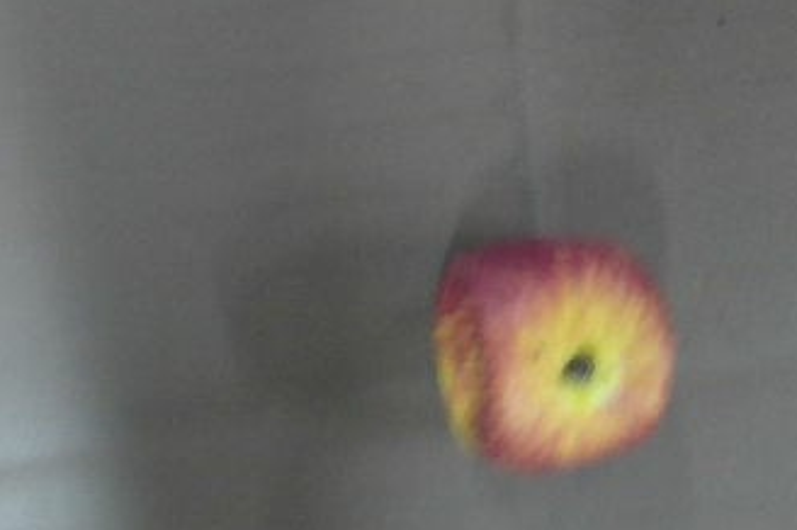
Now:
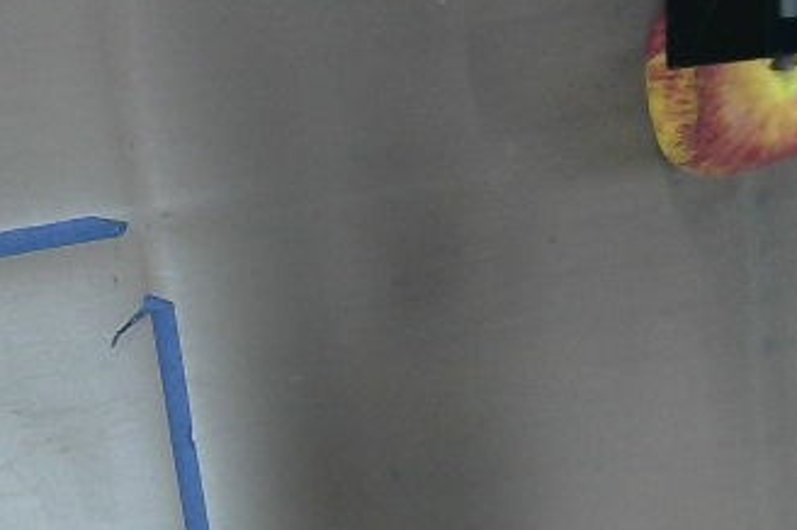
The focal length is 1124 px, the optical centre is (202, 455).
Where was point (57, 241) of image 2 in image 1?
out of view
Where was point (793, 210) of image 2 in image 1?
[617, 480]
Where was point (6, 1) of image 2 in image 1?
out of view
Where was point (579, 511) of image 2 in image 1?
out of view
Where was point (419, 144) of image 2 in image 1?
[170, 396]
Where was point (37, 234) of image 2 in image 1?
out of view
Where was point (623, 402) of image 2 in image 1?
out of view
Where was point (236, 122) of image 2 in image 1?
out of view
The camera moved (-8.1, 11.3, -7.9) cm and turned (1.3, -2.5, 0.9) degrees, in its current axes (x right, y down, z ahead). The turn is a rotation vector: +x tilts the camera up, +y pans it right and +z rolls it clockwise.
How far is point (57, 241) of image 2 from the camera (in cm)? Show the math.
In image 1: out of view, so can't triangulate
Estimated depth ≈ 45.8 cm
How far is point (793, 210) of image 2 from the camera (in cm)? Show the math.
In image 1: (617, 480)
Lens distortion: small
Without the rotation = (617, 480) rotated by (-1.3, 2.5, -0.9) degrees = (675, 499)
Parallax in y = 499 − 210 = 289 px
Pixels from centre = 499 − 455 = 44 px
Depth = (focal length × move down − pixels from centre × move ahead) / parallax = (1124 × 11.3 − 44 × (-7.9)) / 289 = (12701.2 − (-347.6)) / 289 = 13048.8 / 289 = 45.2 cm
